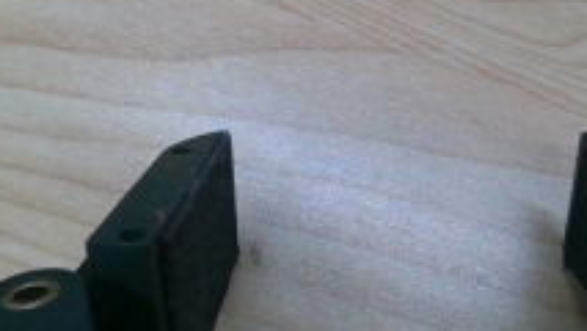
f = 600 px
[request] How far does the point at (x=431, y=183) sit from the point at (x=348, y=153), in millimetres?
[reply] 17 millimetres
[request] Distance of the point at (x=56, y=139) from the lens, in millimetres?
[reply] 127 millimetres
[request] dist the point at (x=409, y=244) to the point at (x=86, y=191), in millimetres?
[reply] 63 millimetres
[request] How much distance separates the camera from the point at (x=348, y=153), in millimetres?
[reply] 119 millimetres
